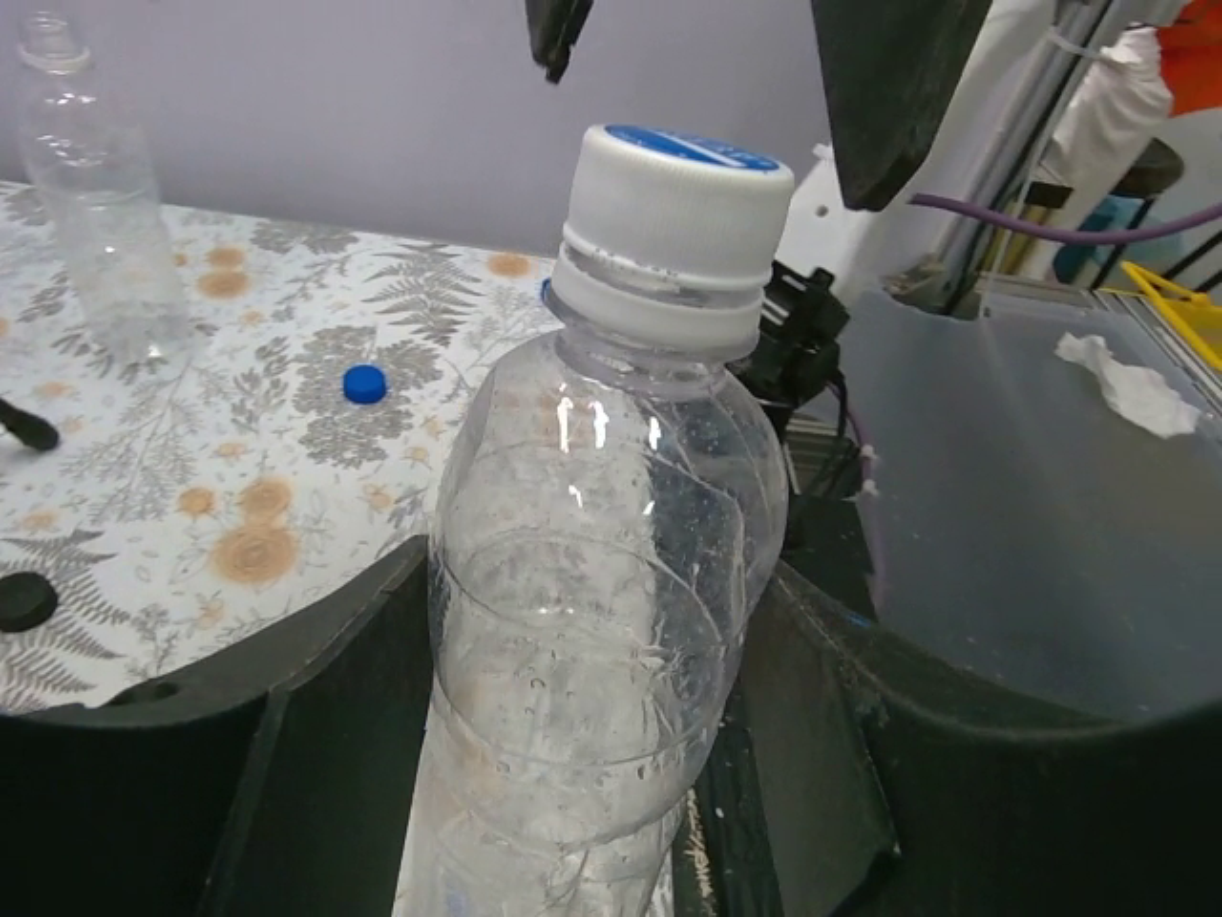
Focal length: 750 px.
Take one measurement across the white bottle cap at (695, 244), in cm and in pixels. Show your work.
True size ~ 2.8 cm
Endpoints: (569, 213), (771, 264)
Apparent size = sqrt((771 - 569)**2 + (264 - 213)**2) = 208 px
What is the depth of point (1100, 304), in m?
0.82
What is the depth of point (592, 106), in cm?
66.0
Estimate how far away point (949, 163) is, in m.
0.69
